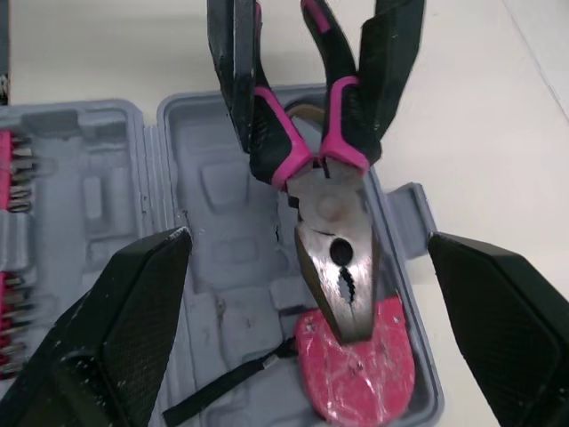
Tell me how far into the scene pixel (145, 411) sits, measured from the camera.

6.8 centimeters

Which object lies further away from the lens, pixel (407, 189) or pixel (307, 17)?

pixel (407, 189)

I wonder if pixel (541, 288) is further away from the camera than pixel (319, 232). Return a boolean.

false

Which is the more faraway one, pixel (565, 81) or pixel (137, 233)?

pixel (565, 81)

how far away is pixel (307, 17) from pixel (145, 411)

15.5 centimeters

